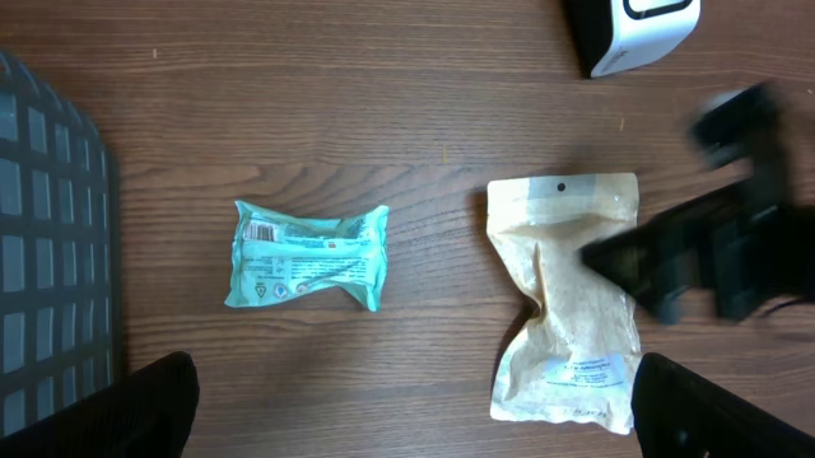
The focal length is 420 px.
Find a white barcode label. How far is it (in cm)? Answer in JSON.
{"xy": [259, 230], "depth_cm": 32.1}
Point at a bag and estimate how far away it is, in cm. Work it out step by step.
Location: (569, 360)
Edge pixels: (562, 177), (564, 420)
Size in pixels = √((564 - 562)² + (420 - 177)²) = 243 px
Real size ≈ 21.7 cm
Depth = focal length · real size / size in pixels = 420 · 21.7 / 243 = 37.5 cm
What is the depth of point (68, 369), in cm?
23.1
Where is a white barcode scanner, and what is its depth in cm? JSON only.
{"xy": [629, 31], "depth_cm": 34.7}
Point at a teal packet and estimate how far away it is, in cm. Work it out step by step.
Location: (298, 256)
Edge pixels: (232, 254), (386, 259)
Size in pixels = √((386 - 232)² + (259 - 254)²) = 154 px
Real size ≈ 12.3 cm
Depth = focal length · real size / size in pixels = 420 · 12.3 / 154 = 33.5 cm
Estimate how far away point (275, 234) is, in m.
0.321
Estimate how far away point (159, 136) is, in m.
0.339
